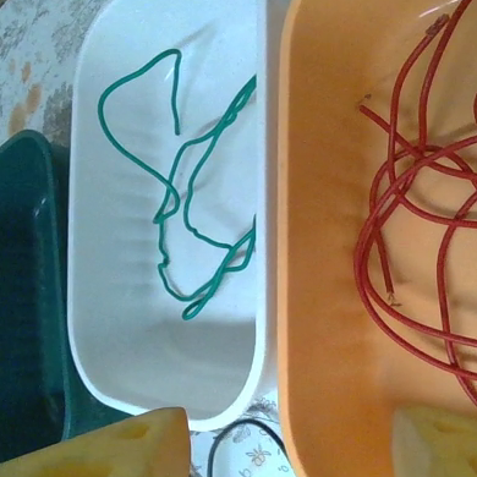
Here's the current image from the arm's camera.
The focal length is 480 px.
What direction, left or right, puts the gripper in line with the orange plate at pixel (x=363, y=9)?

Going by the photo, right.

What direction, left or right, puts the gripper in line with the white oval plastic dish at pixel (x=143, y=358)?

Going by the photo, left.

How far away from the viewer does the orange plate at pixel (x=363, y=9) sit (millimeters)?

214 mm, roughly.

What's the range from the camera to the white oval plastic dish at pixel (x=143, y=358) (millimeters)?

Looks like 313 mm.

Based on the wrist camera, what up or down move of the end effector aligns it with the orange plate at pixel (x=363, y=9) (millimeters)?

It's 79 mm up.

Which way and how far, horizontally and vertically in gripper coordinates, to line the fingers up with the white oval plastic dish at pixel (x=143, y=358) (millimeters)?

Move 93 mm left and 127 mm down.

